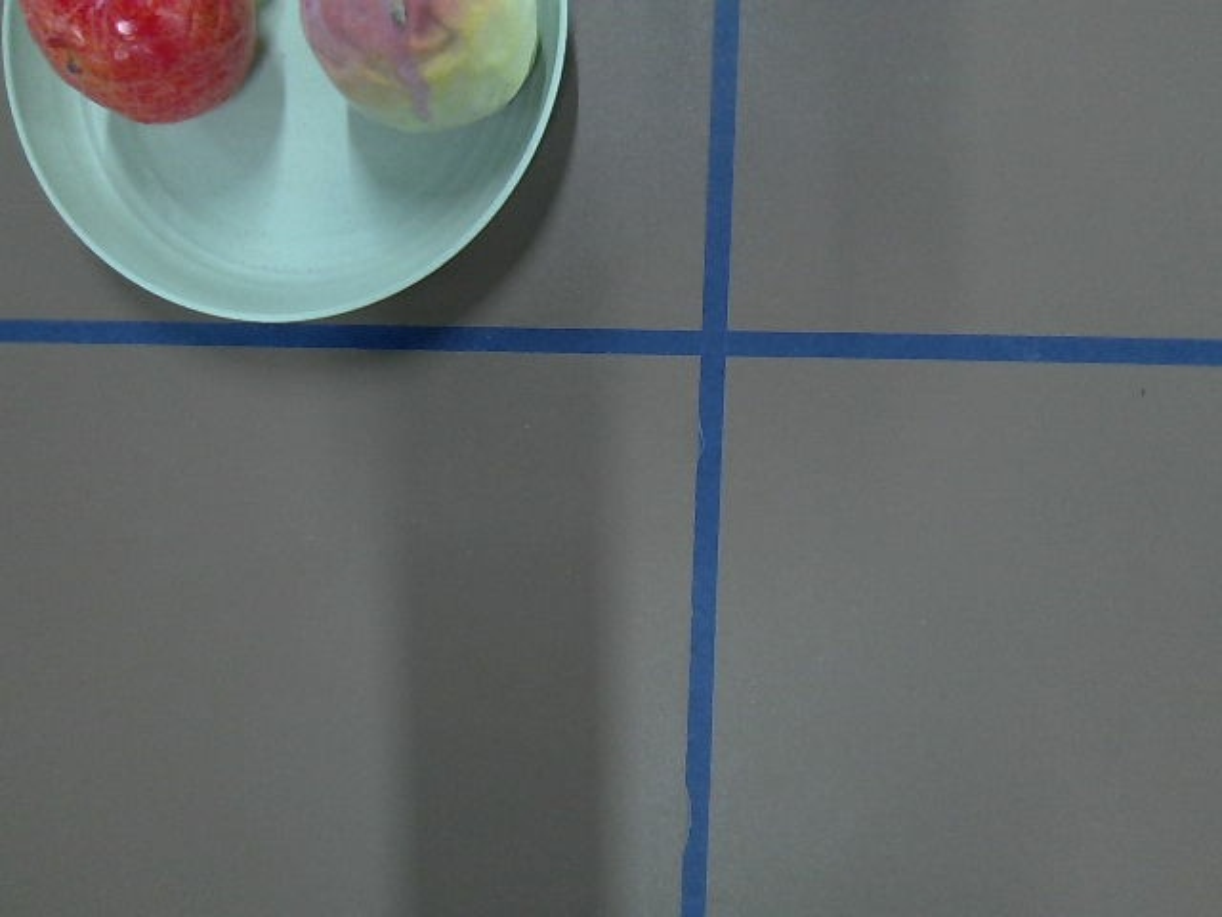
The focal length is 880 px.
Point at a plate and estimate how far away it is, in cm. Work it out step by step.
Location: (273, 209)
Endpoints: (29, 160), (529, 160)
Apparent span = 529 − 29 = 500 px
Physical span ≈ 20.5 cm
Distance from the camera = focal length × physical span / apparent span = 880 × 20.5 / 500 = 36.1 cm
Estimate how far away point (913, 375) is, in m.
0.349
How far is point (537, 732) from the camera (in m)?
0.372
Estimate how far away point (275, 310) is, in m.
0.346
